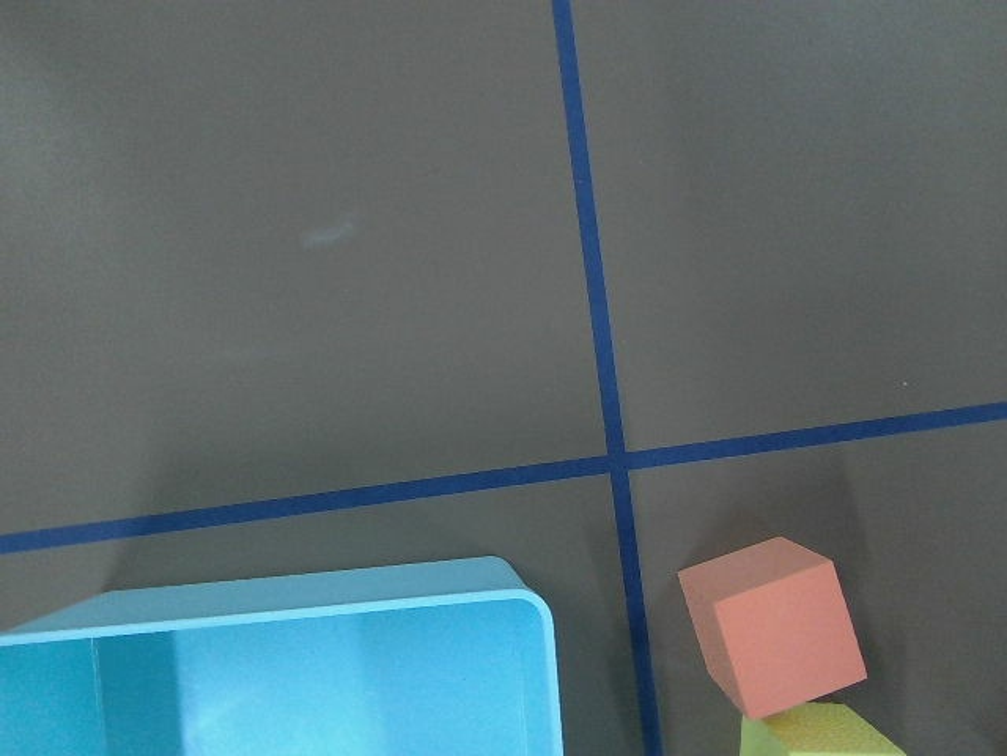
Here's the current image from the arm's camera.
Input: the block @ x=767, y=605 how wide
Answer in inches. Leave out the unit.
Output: 3.1
